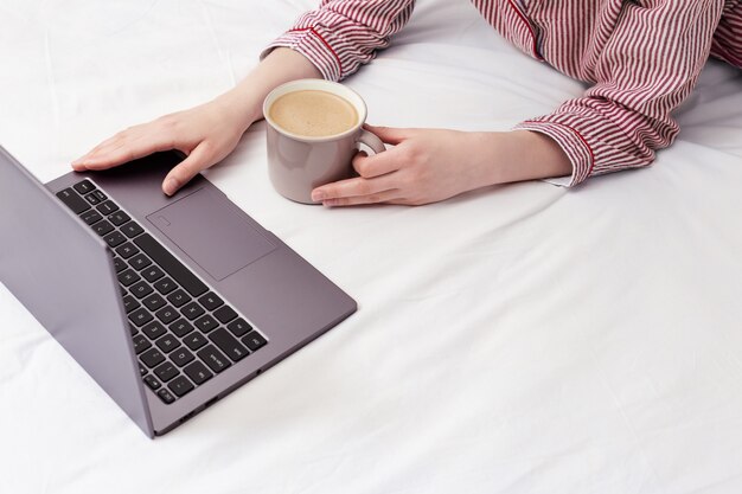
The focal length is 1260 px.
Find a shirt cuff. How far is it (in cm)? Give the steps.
Pixel: (311, 51)
Edge pixels: (281, 36), (345, 75)
Span in the image = √((345 − 281)² + (75 − 36)²) = 75 px
Physical span ≈ 7.8 cm
Distance from the camera = focal length × physical span ÷ span in the image = 1260 × 7.8 ÷ 75 = 131.0 cm
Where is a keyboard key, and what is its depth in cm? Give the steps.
Pixel: (171, 264)
Edge pixels: (125, 232), (204, 293)
Span in the image = √((204 − 125)² + (293 − 232)²) = 100 px
Physical span ≈ 8.6 cm
Distance from the camera = focal length × physical span ÷ span in the image = 1260 × 8.6 ÷ 100 = 108.4 cm
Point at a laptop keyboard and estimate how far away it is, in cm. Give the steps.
Pixel: (164, 303)
Edge pixels: (78, 183), (213, 374)
Span in the image = √((213 − 78)² + (374 − 183)²) = 234 px
Physical span ≈ 19.6 cm
Distance from the camera = focal length × physical span ÷ span in the image = 1260 × 19.6 ÷ 234 = 105.5 cm
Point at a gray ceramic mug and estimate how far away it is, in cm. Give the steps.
Pixel: (314, 152)
Edge pixels: (279, 192), (356, 92)
Span in the image = √((356 − 279)² + (192 − 92)²) = 126 px
Physical span ≈ 11.4 cm
Distance from the camera = focal length × physical span ÷ span in the image = 1260 × 11.4 ÷ 126 = 114.0 cm
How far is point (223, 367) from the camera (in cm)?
102.2
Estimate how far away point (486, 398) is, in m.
1.029
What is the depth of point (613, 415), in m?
1.027
